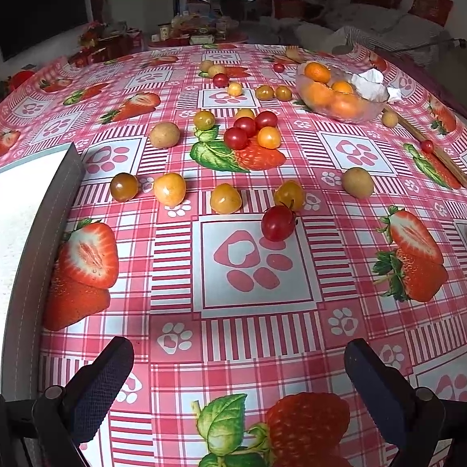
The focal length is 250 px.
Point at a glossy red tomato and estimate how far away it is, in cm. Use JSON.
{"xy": [279, 221], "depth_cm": 15.2}
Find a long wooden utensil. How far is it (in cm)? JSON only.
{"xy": [439, 152], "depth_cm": 23.9}
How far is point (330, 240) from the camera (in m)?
0.17
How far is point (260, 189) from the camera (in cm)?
18.9
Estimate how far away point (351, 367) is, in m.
0.10
